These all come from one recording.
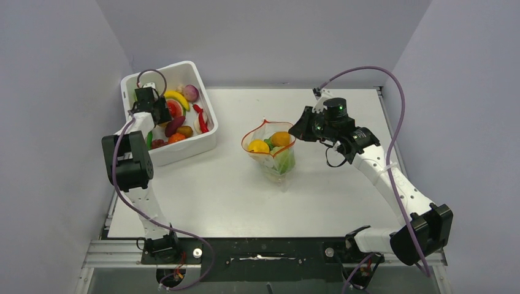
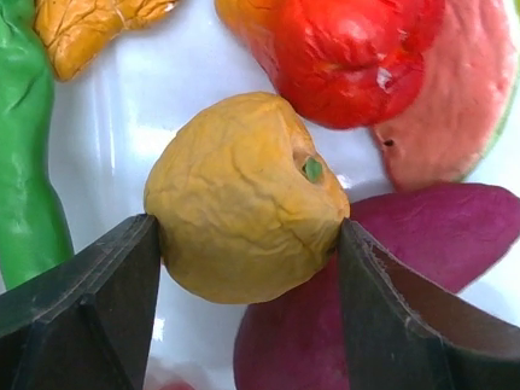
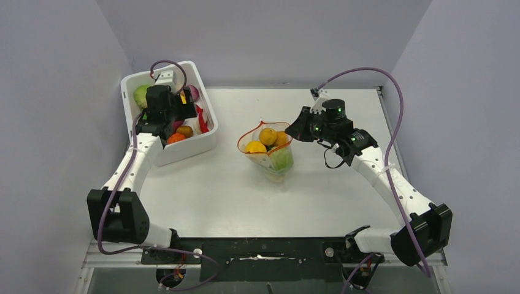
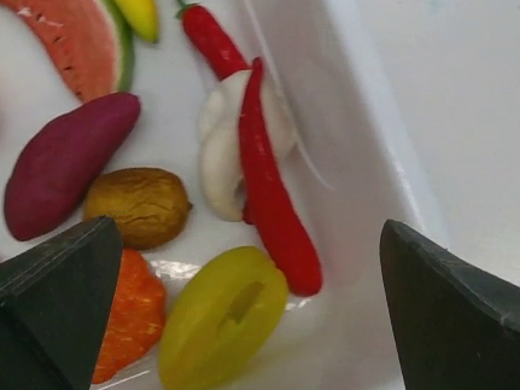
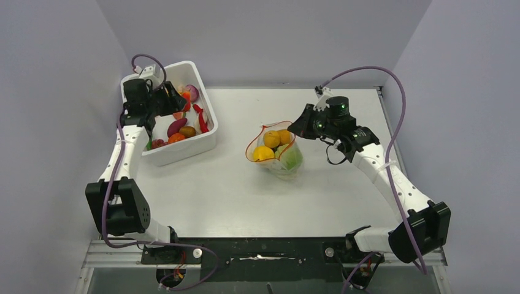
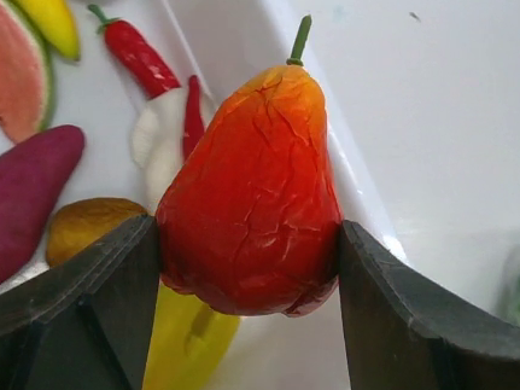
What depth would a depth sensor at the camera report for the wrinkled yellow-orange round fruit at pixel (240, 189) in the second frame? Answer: About 0.130 metres.
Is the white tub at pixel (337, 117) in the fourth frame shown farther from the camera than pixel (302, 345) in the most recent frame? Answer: No.
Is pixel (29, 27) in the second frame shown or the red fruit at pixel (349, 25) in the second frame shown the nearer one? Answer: The red fruit at pixel (349, 25) in the second frame shown.
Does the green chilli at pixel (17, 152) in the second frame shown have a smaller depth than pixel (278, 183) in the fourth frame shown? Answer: Yes.
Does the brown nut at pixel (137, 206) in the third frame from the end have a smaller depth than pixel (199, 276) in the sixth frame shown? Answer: No.
